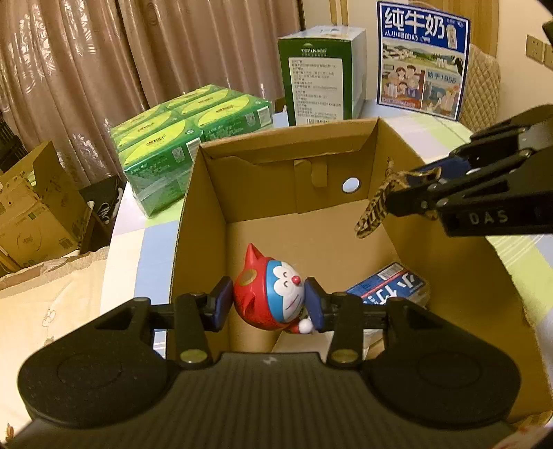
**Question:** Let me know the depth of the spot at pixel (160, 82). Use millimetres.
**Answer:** 1089

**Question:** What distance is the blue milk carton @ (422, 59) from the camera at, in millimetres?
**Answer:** 437

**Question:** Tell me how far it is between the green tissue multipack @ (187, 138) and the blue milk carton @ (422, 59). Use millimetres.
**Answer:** 547

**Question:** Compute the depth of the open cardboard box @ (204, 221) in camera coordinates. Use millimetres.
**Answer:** 245

